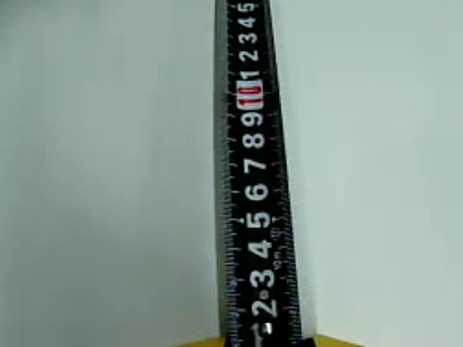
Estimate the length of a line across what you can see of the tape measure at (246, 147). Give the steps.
Real span ≈ 2.2 cm
Edges: (218, 149), (283, 145)
Apparent span = √((283 − 218)² + (149 − 145)²) = 65 px
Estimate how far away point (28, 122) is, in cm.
16.3
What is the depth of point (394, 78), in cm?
16.9
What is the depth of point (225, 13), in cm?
16.2
